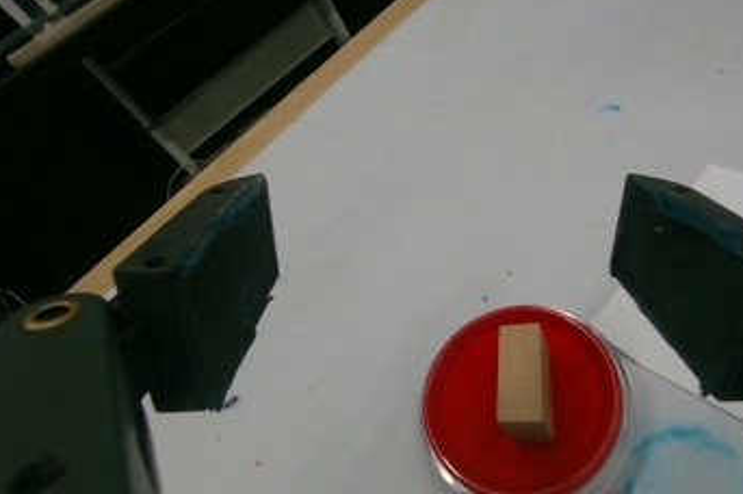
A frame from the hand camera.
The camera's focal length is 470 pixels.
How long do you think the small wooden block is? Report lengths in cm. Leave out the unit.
3.8

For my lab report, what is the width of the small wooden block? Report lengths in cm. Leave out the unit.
1.7

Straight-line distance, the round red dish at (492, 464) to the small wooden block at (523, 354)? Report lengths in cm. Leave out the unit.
4.1

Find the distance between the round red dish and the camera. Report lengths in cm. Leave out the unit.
16.6

